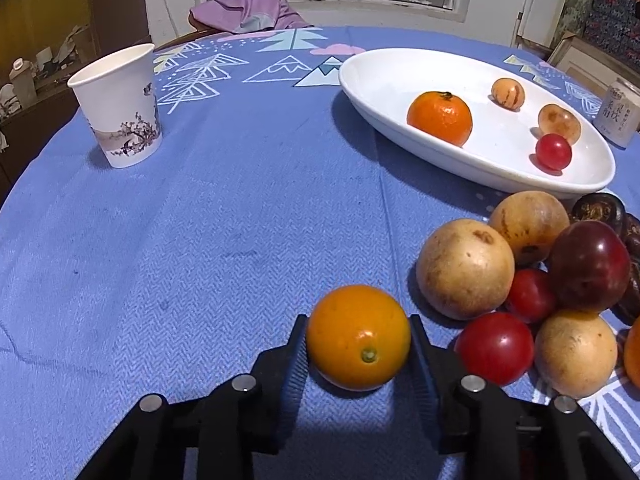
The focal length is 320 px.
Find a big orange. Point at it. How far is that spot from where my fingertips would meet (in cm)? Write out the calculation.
Where the fingertips would meet: at (356, 329), depth ≈ 13.1 cm
Big orange: at (357, 333), depth ≈ 9.3 cm
Forward = object depth - fingertip depth = 9.3 - 13.1 = -3.8 cm
Right of the fingertips ≈ 0.0 cm
Down from the fingertips ≈ -0.9 cm
Straight-line distance = √(forward² + right² + down²) = √((-3.8)² + 0.0² + (-0.9)²) = 3.9 cm
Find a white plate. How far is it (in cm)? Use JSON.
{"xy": [383, 82], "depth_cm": 27.3}
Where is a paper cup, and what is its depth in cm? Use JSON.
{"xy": [113, 88], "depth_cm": 14.2}
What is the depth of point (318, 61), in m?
0.342
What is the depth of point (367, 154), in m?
0.213
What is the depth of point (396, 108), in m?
0.251
